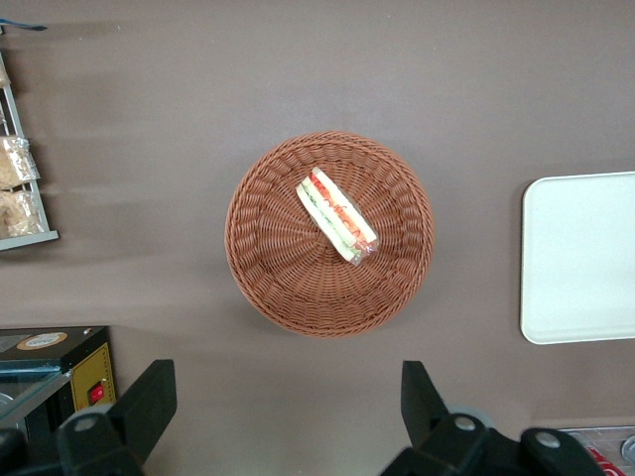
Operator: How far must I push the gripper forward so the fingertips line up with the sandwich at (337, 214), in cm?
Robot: 33.9 centimetres.
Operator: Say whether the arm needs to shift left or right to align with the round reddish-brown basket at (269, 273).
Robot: Left.
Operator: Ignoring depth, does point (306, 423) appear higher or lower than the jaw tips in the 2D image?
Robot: Lower.
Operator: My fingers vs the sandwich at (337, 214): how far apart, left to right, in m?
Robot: Right by 0.037 metres.
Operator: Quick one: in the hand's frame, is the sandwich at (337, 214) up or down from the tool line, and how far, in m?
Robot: Up by 0.033 metres.
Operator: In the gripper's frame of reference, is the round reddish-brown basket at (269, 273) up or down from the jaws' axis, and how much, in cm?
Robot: Down by 6.4 centimetres.
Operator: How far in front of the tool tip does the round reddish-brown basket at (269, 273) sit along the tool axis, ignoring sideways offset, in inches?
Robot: 16.6 inches.
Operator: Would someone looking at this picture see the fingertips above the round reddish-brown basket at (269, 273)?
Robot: No.
